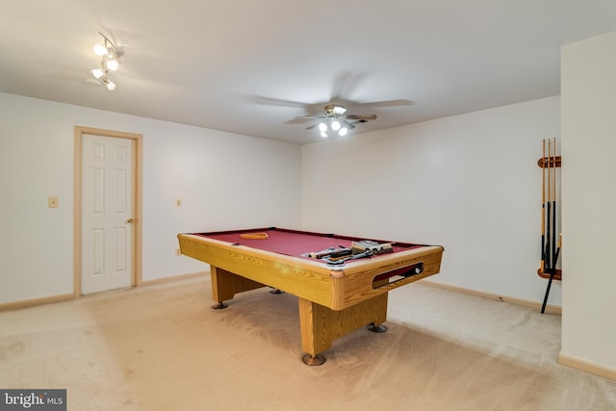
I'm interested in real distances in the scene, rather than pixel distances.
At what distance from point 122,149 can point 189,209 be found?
1113 mm

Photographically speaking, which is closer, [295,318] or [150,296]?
[295,318]

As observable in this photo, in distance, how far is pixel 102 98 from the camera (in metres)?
3.10

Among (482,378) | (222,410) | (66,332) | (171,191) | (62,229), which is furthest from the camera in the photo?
(171,191)

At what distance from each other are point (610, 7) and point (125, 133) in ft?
14.6

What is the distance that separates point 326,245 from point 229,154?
9.08 ft

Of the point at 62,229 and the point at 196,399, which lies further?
the point at 62,229

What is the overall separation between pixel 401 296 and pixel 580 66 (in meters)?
2.58

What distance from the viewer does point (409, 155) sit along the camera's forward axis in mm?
4062

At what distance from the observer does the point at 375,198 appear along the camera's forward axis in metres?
4.43

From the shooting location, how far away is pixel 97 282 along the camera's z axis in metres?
3.54

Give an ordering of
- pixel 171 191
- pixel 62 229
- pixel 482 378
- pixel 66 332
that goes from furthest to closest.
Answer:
pixel 171 191
pixel 62 229
pixel 66 332
pixel 482 378

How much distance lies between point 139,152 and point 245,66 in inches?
89.2

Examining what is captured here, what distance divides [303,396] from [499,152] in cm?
320

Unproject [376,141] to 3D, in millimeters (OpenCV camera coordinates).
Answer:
(1036, -956, 4414)

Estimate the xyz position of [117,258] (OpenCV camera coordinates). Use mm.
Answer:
(-2395, 667, 3695)

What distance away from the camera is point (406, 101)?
3.10 m

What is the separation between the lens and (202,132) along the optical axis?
14.2ft

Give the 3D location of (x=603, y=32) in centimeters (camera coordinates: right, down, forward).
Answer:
(186, -109, 185)

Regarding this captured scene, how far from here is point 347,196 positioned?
190 inches

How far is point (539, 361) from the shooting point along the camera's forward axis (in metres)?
2.04

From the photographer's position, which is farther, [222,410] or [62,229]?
[62,229]

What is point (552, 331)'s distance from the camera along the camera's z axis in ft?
8.20
